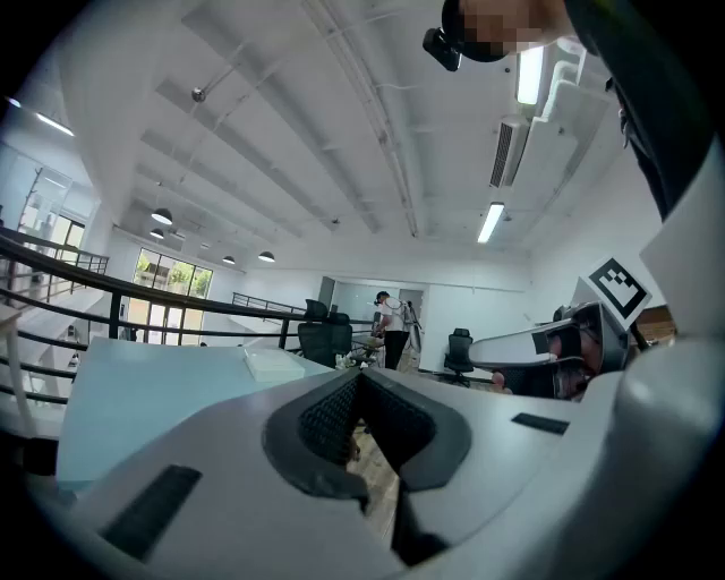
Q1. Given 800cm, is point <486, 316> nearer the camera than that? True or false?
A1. True

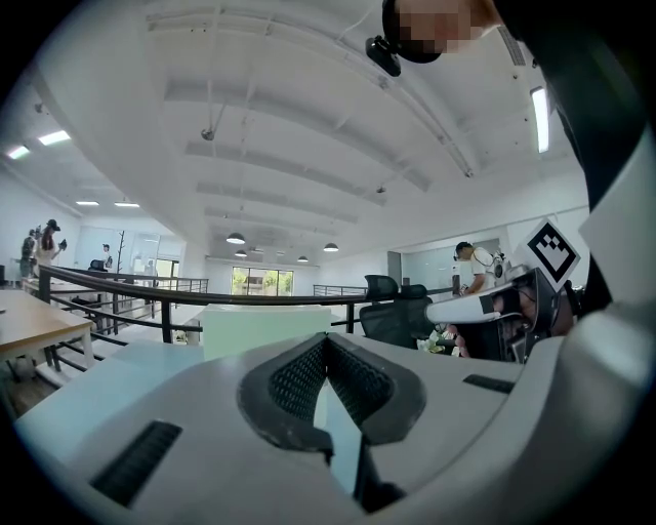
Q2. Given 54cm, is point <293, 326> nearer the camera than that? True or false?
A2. True

